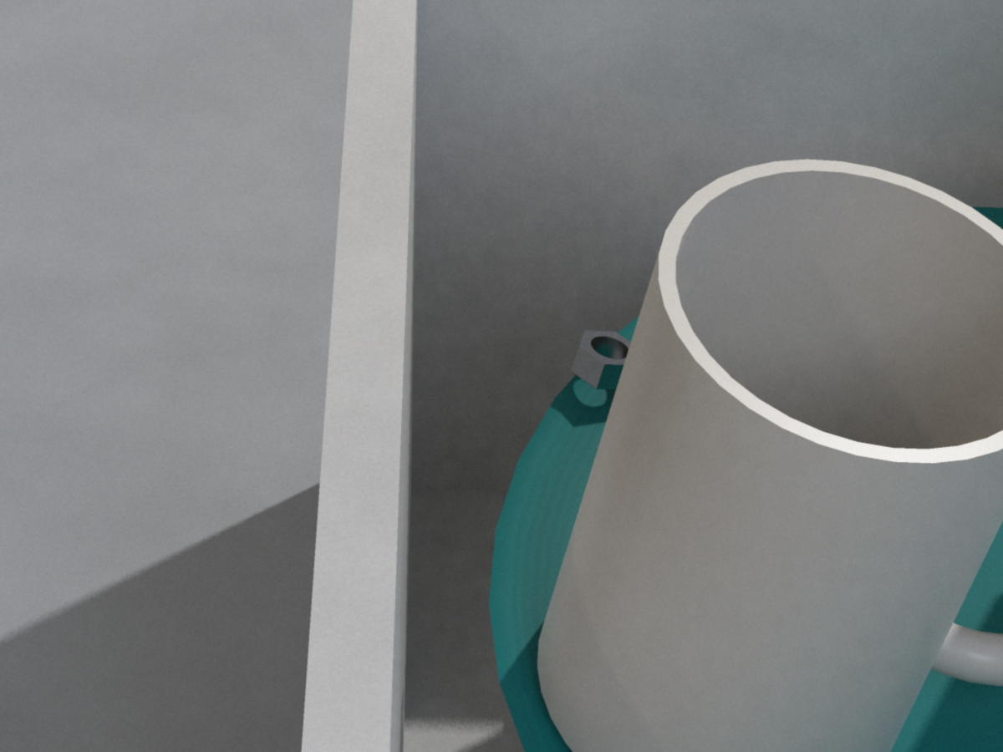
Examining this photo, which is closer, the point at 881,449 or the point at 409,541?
the point at 881,449

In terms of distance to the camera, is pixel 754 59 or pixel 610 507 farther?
pixel 754 59

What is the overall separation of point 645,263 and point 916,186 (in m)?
0.17

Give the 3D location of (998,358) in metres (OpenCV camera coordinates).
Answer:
(0.090, -0.003, 0.478)

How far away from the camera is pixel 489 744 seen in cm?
62.8

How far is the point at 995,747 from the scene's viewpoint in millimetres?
524

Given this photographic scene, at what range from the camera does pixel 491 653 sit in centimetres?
65.1

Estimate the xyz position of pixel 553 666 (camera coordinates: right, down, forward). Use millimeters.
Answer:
(10, 56, 510)

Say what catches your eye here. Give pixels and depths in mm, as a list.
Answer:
- nut (601,358): 570 mm

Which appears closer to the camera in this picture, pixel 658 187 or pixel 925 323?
pixel 925 323

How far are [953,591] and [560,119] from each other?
0.631 ft

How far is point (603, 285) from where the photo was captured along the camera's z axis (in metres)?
0.65

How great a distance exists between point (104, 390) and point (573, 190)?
0.16 meters

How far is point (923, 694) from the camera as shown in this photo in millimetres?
534

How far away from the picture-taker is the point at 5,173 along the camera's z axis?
79.9 centimetres

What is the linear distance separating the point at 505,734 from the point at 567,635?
0.14 metres

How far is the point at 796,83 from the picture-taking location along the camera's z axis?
0.61 m

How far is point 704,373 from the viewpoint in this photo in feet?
1.43
